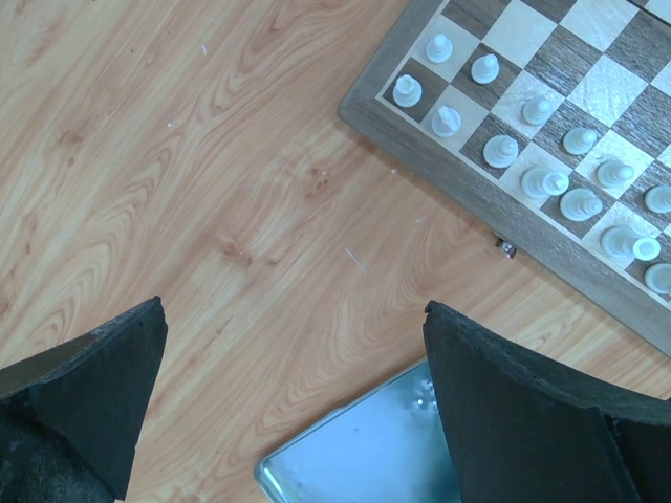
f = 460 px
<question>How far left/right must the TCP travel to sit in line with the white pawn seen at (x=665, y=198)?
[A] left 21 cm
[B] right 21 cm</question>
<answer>B</answer>
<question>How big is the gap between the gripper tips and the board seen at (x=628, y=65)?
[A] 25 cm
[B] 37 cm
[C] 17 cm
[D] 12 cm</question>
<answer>A</answer>
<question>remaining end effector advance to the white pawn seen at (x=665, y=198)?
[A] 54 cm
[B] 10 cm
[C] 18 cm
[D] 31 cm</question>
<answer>B</answer>
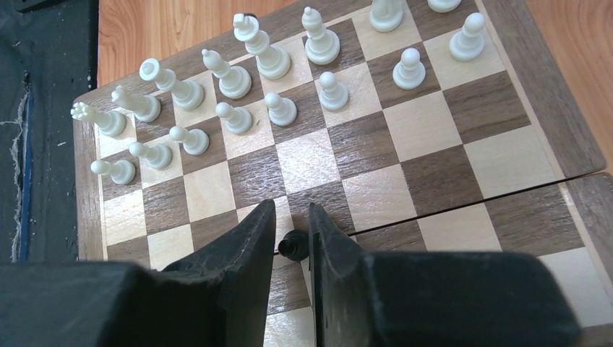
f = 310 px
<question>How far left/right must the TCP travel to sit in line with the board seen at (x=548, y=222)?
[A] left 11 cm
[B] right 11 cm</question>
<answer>B</answer>
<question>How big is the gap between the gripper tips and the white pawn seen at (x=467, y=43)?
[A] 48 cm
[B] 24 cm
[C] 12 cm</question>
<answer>C</answer>
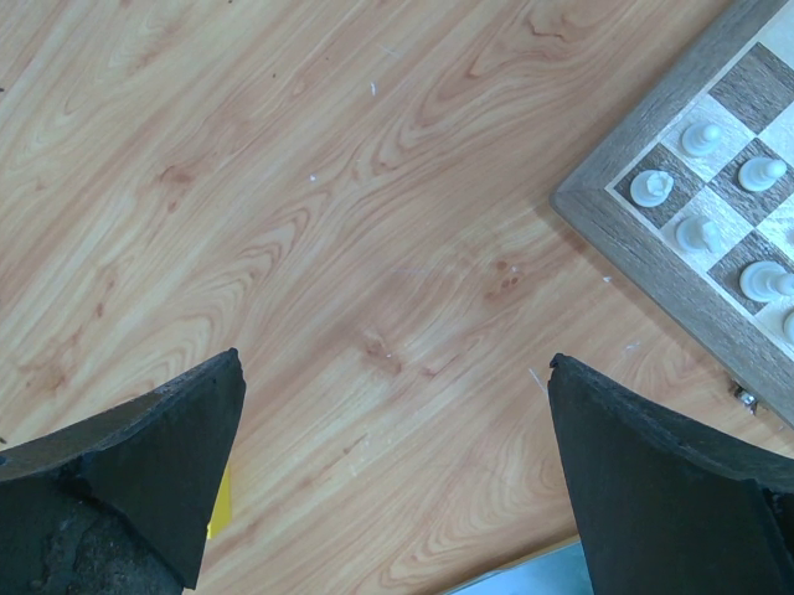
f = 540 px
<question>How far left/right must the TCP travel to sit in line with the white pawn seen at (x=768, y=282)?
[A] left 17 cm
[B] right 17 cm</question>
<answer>B</answer>
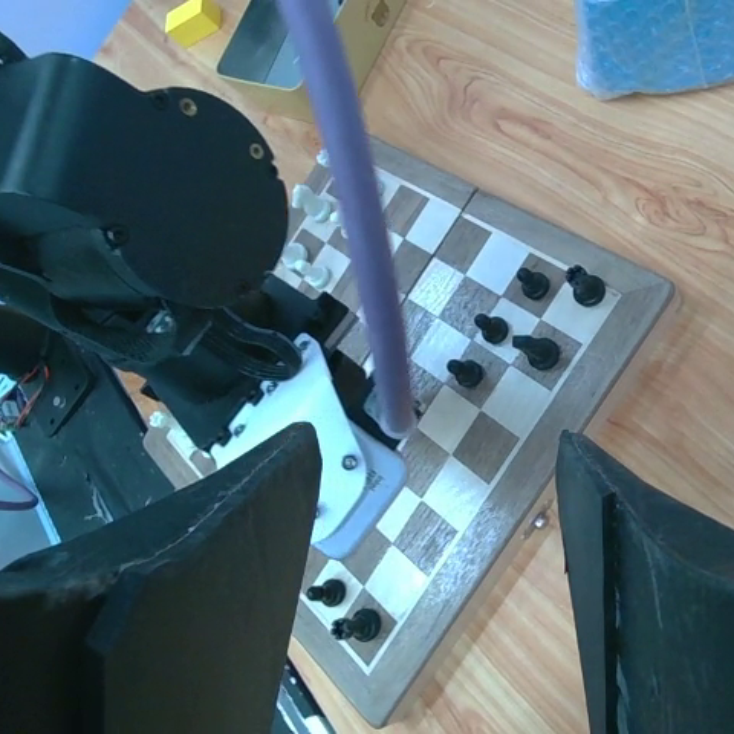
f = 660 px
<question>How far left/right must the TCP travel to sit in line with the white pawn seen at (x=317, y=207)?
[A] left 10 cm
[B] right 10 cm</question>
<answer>A</answer>
